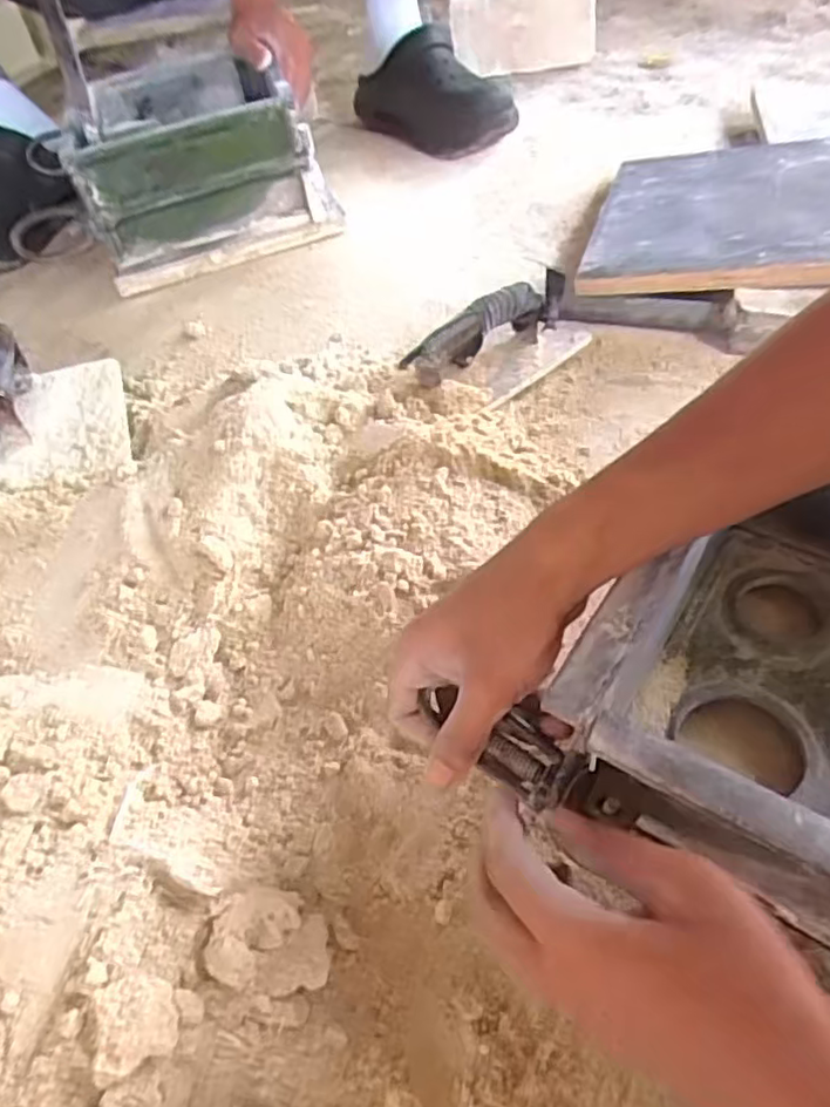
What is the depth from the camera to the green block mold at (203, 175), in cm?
77.9
